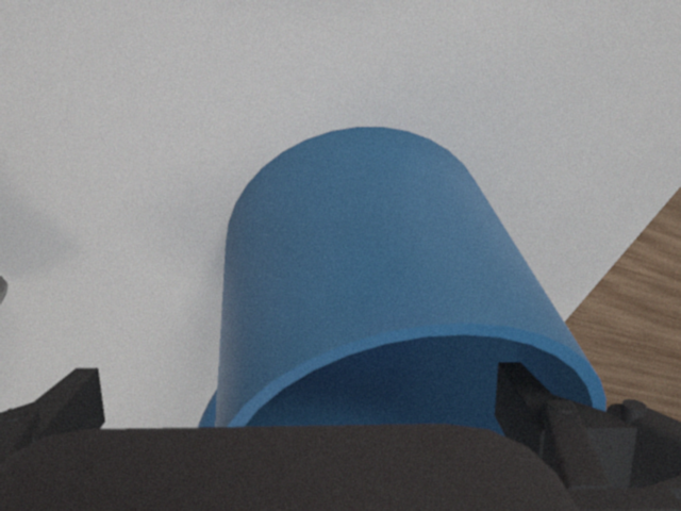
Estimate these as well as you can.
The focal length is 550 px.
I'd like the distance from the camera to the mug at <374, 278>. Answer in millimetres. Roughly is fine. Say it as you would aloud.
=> one hundred nine millimetres
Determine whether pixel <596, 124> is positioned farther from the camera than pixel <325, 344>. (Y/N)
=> Y
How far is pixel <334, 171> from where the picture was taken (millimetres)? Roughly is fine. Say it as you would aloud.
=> one hundred forty-three millimetres
